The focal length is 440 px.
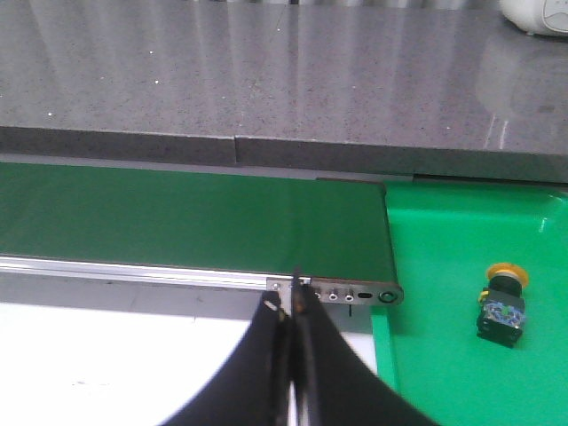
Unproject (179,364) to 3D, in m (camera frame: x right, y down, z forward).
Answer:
(-0.092, 0.146, 0.398)

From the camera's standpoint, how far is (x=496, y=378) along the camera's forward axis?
38.5cm

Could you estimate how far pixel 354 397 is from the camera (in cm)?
6.7

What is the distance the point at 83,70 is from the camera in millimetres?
698

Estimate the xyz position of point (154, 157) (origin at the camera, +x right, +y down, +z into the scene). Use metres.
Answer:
(-0.161, -0.058, 0.558)

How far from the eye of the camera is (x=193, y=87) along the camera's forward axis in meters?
0.650

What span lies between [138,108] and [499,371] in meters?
0.515

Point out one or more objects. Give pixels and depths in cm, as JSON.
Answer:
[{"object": "button", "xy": [503, 303], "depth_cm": 41.0}, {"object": "green tray", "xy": [444, 239], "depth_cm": 52.7}]

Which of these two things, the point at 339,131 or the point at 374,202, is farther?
the point at 339,131

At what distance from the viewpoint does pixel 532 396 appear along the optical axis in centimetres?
37.1

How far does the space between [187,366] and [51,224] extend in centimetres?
19.9

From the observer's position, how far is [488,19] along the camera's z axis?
95.6 cm

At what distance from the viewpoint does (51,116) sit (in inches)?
22.48

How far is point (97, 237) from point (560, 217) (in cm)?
52.6

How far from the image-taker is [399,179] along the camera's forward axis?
22.02 inches

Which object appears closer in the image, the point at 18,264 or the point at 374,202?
the point at 18,264

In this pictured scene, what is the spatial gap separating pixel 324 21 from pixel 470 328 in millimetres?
721

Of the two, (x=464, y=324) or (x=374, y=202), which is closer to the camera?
(x=464, y=324)
